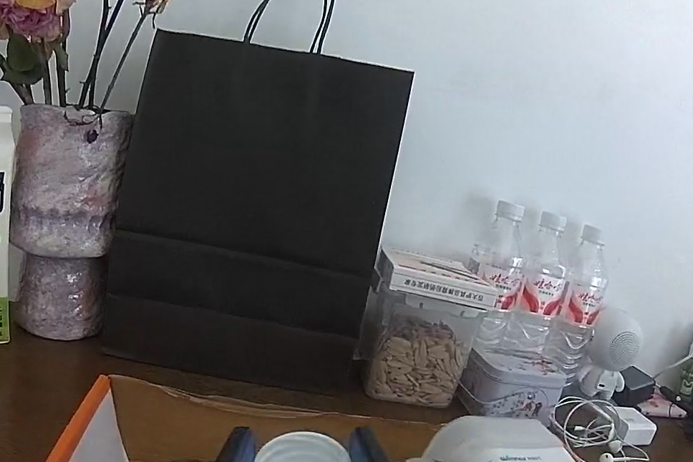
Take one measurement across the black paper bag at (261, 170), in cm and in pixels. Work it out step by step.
True size ~ 24.8 cm
Endpoints: (129, 143), (387, 197)
Size in the image = sqrt((387 - 129)**2 + (197 - 143)**2) = 264 px
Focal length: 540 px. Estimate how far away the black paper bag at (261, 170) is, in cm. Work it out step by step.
Depth = focal length * true size / size in the image = 540 * 24.8 / 264 = 50.7 cm
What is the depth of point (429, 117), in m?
0.579
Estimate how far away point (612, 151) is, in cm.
59.3
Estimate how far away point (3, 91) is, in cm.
54.2
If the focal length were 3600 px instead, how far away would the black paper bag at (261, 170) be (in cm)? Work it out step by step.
Depth = focal length * true size / size in the image = 3600 * 24.8 / 264 = 338.2 cm
